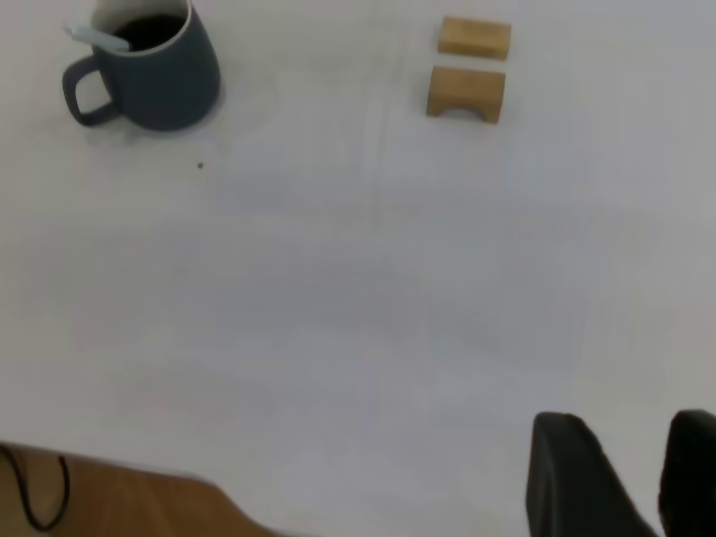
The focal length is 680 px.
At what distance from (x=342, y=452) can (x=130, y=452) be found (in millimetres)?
140

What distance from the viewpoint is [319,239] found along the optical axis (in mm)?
522

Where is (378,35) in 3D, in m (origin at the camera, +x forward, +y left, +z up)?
(0.610, -0.023, 0.214)

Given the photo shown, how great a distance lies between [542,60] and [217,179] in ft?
0.978

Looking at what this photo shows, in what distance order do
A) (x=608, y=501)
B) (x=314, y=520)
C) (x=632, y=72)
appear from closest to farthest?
(x=608, y=501), (x=314, y=520), (x=632, y=72)

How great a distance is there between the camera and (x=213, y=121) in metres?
0.570

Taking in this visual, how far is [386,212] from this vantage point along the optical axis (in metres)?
0.532

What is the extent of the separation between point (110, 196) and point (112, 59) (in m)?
0.104

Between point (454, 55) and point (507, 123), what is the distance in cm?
8.4

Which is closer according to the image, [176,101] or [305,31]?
[176,101]

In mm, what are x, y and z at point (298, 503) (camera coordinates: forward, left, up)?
(437, 35, -147)

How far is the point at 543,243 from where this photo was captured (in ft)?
1.703

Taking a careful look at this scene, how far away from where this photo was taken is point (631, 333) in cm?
48.7

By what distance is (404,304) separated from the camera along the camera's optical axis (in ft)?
1.632

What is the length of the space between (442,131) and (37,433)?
1.241 ft

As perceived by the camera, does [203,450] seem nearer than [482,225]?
Yes

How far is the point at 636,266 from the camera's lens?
1.673ft

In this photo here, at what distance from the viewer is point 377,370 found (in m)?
0.475

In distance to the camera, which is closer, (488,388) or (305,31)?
(488,388)

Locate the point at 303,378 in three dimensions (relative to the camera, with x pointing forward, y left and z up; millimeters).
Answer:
(473, 34, -73)

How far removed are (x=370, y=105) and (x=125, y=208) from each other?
0.217 m

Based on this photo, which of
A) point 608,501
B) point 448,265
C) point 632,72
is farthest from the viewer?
point 632,72

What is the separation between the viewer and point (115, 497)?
1124 mm
